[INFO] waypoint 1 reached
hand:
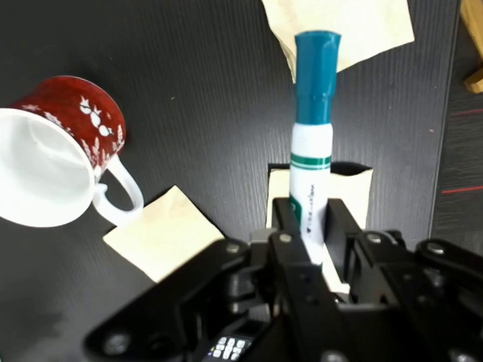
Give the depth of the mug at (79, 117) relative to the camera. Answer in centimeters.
26.4 cm
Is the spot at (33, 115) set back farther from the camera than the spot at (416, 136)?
no
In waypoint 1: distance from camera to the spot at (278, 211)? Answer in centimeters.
15.7 cm
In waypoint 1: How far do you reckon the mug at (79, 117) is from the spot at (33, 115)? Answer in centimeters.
3.2 cm
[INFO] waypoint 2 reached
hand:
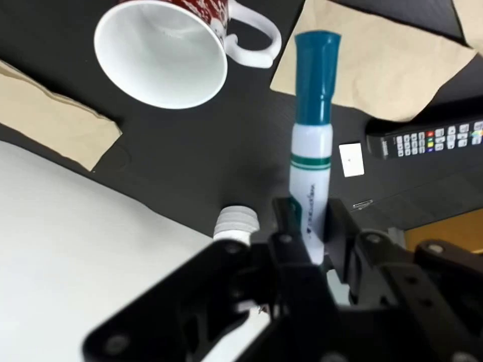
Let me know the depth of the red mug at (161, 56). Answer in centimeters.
31.4 cm
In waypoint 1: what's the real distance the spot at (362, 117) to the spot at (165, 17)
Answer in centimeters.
19.4 cm
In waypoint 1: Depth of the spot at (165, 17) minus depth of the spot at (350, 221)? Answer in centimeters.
15.5 cm
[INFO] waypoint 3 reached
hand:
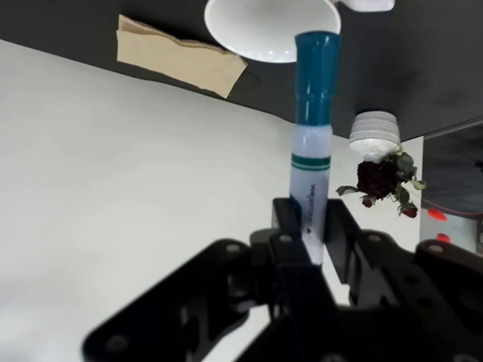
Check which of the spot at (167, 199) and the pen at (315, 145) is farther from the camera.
the spot at (167, 199)
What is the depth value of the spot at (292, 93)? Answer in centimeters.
55.9 cm
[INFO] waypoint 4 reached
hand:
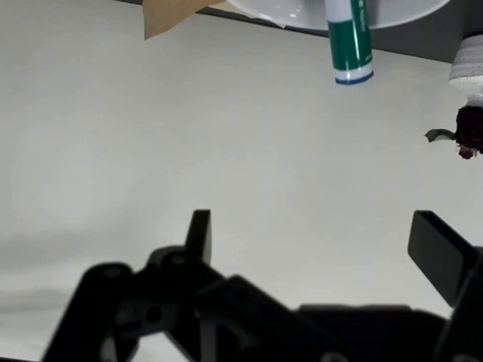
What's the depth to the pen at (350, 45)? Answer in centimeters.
17.6 cm
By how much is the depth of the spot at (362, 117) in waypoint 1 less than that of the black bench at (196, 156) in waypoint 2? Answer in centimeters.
16.8 cm
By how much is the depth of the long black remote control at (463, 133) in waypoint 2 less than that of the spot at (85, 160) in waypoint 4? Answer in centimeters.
15.4 cm
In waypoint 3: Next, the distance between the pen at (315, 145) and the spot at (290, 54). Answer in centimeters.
16.8 cm
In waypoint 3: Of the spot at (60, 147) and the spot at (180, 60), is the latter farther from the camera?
no
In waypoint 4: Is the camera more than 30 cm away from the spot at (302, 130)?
yes
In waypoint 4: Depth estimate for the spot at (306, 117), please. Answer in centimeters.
58.8 cm
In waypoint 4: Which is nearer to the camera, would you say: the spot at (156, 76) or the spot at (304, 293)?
the spot at (156, 76)
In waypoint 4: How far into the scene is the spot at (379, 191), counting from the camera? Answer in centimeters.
62.5 cm
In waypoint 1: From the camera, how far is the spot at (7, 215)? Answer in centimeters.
27.4 cm
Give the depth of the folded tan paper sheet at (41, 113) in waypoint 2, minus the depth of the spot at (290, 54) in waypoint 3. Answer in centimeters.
15.5 cm
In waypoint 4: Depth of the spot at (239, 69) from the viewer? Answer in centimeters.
56.0 cm
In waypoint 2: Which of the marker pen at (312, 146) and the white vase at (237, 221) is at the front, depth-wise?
the marker pen
